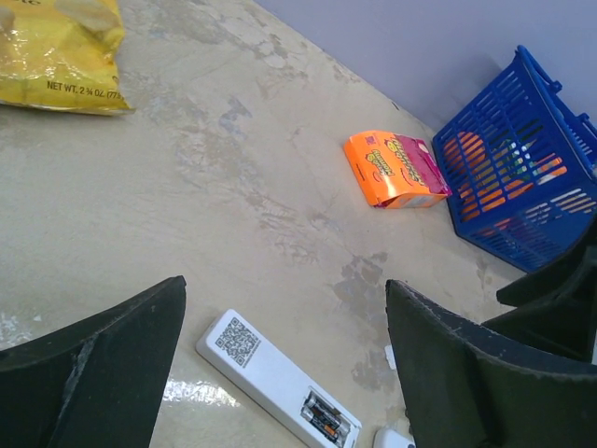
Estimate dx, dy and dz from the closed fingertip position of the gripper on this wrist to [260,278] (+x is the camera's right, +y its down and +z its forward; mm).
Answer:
(-31, 22, 178)

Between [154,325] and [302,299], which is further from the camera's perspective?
[302,299]

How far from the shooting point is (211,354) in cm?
25.3

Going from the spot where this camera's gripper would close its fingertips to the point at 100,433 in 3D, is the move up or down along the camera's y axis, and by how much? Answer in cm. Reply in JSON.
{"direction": "down", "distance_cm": 2.4}

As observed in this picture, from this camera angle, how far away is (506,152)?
22.26 inches

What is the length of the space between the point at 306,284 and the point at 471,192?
385mm

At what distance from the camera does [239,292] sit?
306mm

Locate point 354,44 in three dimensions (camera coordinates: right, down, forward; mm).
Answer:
(83, -307, 608)

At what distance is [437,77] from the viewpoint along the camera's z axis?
2.166 ft

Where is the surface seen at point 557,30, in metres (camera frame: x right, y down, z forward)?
(0.415, -0.322, 0.590)

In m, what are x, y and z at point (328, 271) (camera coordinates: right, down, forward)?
(0.026, 0.046, 0.383)

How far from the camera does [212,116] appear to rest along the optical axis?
380 millimetres

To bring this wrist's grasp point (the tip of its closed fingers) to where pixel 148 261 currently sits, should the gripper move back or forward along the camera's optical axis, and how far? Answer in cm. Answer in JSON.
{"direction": "forward", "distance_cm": 12.2}

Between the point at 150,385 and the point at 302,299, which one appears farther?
the point at 302,299

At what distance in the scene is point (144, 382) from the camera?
108mm

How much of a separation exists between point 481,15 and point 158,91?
0.519 metres

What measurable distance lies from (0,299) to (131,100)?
19.7 centimetres

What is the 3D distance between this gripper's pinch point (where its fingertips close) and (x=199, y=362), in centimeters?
15.0

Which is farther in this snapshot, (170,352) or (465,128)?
(465,128)

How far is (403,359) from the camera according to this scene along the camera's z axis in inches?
4.76

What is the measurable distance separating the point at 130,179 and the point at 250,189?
11.5 centimetres

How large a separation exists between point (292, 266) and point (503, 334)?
193 millimetres

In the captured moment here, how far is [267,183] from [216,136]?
7.0 cm

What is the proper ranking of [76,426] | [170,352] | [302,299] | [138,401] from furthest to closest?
[302,299], [170,352], [138,401], [76,426]

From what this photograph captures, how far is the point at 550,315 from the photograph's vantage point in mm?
267

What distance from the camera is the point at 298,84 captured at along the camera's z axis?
51.5cm

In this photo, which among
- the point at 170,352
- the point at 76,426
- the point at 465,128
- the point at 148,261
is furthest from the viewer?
the point at 465,128
